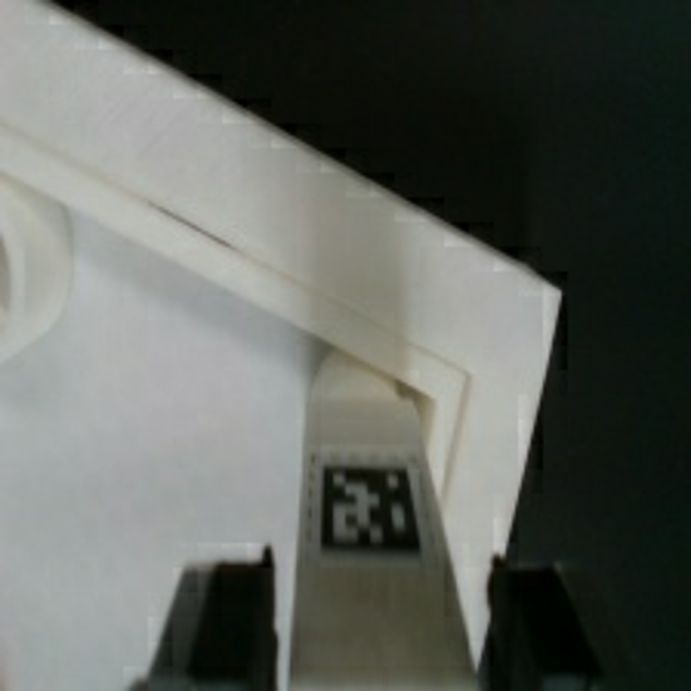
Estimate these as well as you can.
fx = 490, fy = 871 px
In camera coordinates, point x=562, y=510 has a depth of 7.0 inches.
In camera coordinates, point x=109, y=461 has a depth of 6.7 inches.
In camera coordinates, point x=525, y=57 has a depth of 6.2 inches.
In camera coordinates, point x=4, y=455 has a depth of 6.6 inches.
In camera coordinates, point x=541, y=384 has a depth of 5.7 inches.
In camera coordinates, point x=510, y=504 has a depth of 5.8 inches.
